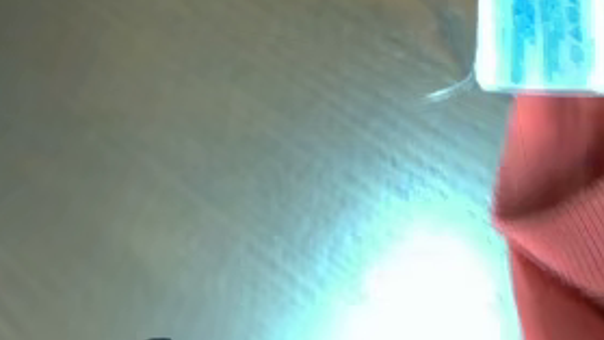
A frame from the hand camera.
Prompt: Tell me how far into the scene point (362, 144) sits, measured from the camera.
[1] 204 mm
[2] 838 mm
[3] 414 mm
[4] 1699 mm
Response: 1

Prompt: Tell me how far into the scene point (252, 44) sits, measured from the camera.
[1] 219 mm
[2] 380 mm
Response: 1

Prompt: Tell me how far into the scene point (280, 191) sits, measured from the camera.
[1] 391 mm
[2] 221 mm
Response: 2

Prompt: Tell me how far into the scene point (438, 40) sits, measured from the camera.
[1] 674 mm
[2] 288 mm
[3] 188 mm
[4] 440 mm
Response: 3

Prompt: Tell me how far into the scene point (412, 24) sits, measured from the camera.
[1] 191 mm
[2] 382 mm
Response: 1

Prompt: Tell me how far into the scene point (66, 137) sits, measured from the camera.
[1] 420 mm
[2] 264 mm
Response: 2

